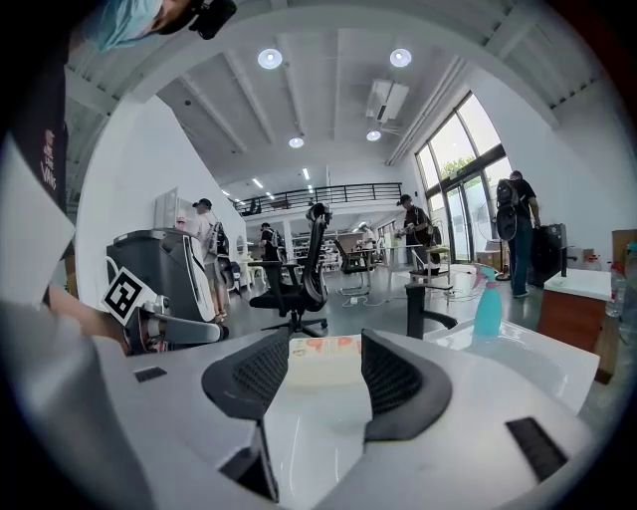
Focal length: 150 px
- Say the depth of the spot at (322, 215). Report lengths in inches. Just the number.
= 47.3
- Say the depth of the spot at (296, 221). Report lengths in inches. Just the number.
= 248.0
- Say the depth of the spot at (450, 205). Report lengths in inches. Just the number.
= 150.1
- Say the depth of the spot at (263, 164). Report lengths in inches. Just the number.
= 232.6
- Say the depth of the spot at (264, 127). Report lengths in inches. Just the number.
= 178.2
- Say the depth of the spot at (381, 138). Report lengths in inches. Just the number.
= 206.7
